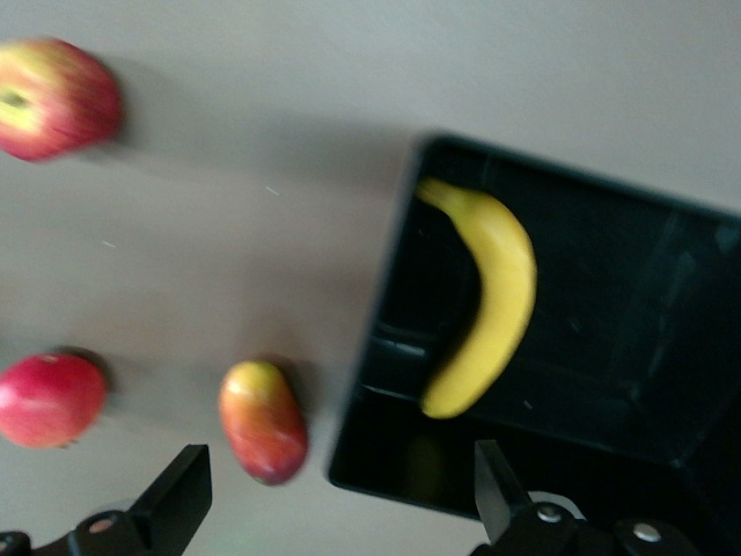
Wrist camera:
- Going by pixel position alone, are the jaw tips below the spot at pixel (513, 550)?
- nope
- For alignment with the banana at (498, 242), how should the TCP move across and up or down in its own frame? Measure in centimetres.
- right 9.2 cm, up 7.7 cm
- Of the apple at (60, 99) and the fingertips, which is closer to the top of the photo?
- the apple at (60, 99)
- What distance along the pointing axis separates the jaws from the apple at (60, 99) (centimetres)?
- 10.7 cm
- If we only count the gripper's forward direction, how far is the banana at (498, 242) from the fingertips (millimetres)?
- 139 mm
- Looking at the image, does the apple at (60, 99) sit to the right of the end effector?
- nope
